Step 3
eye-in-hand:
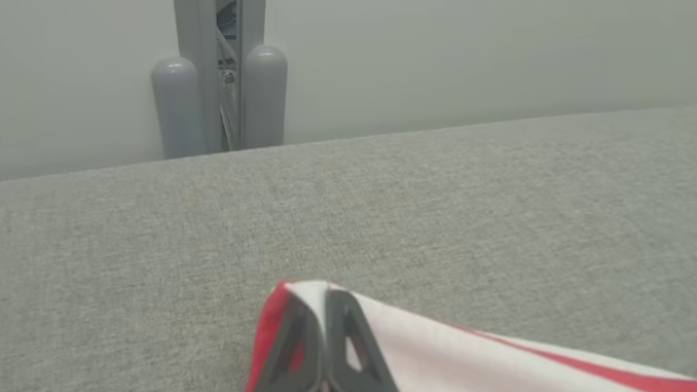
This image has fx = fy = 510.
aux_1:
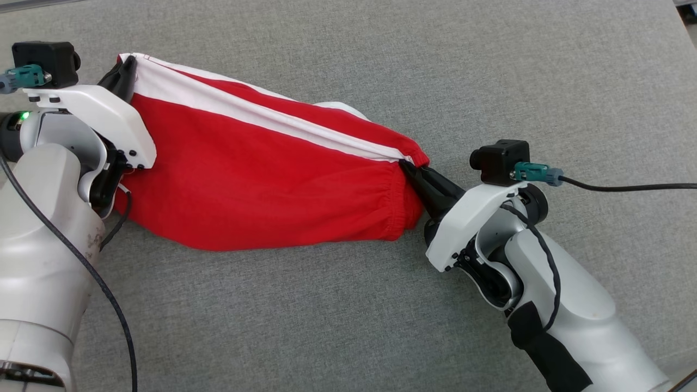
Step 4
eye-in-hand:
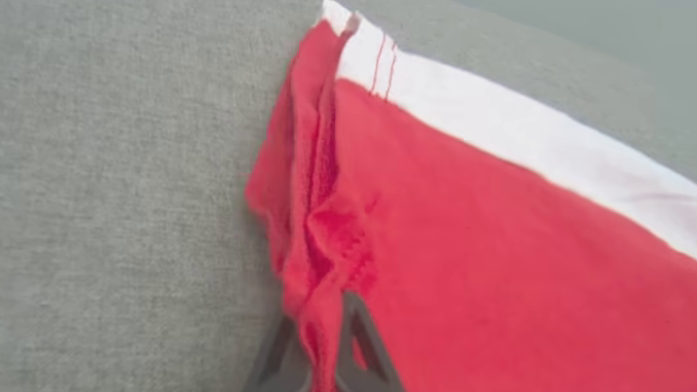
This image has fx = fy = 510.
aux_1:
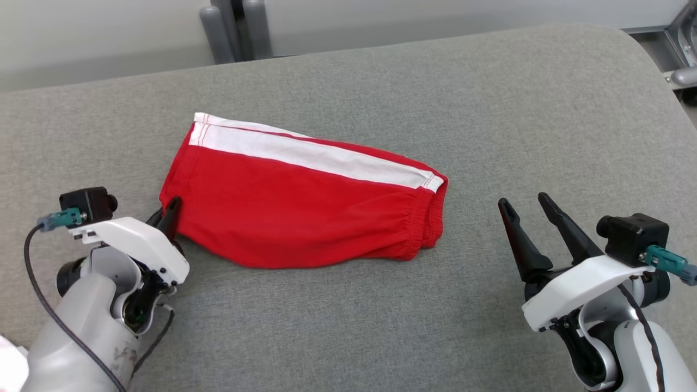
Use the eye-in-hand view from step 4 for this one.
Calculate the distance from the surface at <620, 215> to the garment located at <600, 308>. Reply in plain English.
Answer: Just about 42 millimetres.
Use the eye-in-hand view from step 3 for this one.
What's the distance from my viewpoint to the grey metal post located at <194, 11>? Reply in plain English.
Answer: Close to 389 millimetres.
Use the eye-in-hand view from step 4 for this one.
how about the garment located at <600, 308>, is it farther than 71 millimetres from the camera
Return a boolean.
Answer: true
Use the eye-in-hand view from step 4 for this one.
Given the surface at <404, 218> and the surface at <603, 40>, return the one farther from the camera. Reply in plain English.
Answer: The surface at <603, 40>.
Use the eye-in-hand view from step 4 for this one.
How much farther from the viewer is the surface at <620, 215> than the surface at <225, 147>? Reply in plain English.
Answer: It's 31 millimetres farther away.
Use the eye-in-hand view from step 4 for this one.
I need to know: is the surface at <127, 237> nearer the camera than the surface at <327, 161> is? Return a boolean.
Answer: true
